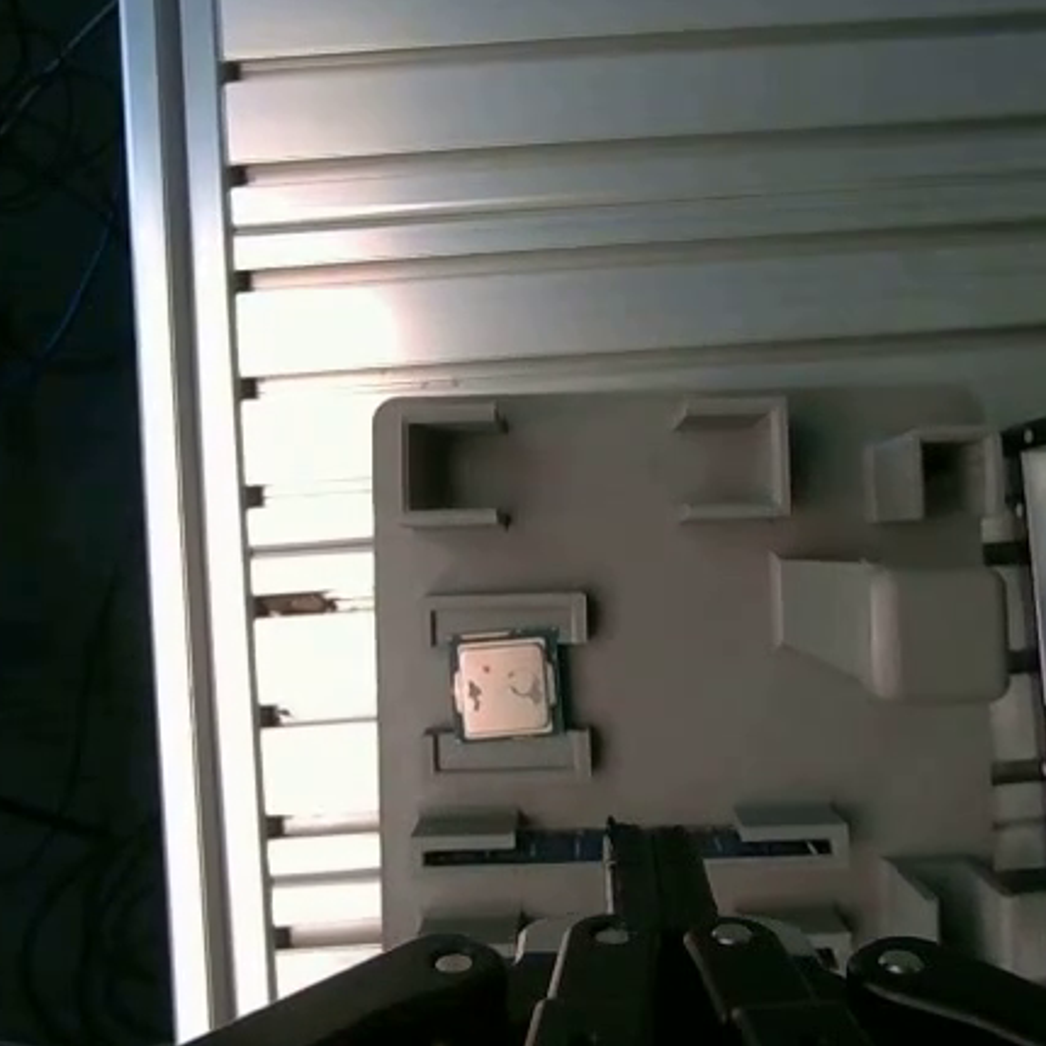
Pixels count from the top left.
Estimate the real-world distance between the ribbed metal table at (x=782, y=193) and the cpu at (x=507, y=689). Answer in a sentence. Taking depth into account, the ribbed metal table at (x=782, y=193) and the cpu at (x=507, y=689) are 20.7 centimetres apart.
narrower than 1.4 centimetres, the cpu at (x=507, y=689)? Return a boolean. False
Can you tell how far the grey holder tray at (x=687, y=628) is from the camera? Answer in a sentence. The camera's distance to the grey holder tray at (x=687, y=628) comes out to 34.3 centimetres.
